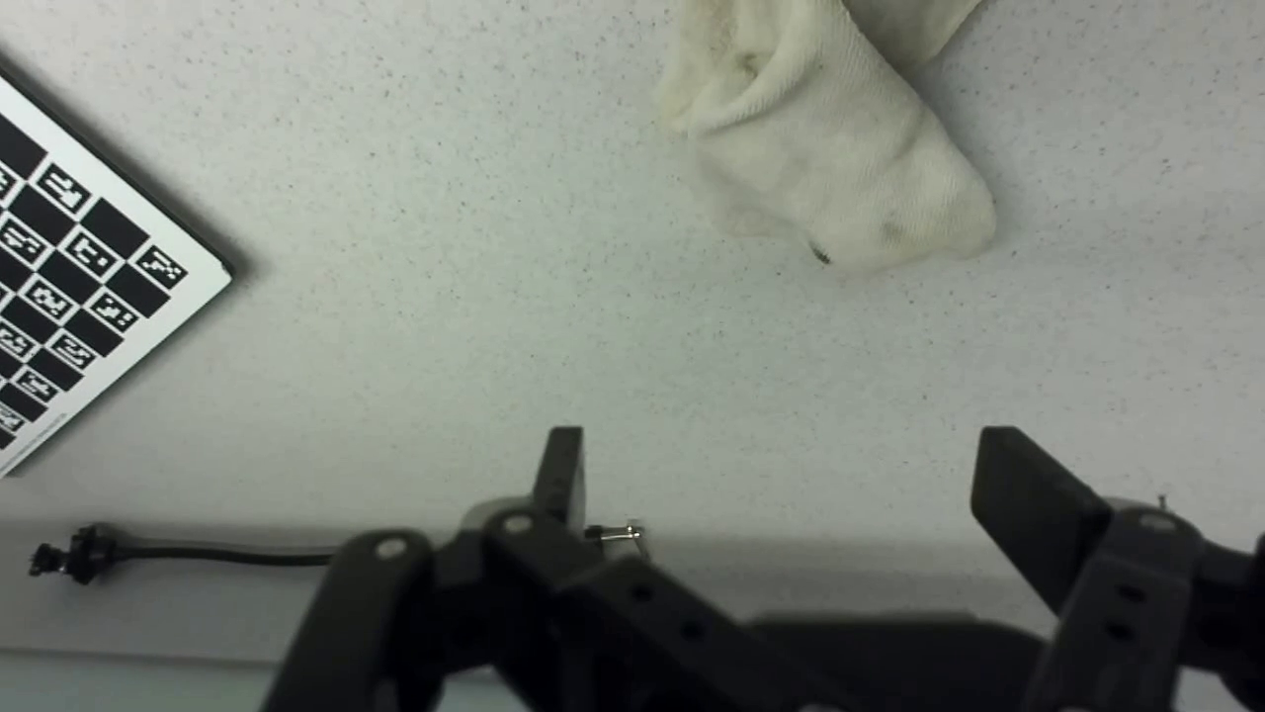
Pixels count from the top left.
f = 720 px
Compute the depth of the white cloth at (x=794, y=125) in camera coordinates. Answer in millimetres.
In camera coordinates, the white cloth at (x=794, y=125) has a depth of 345 mm.
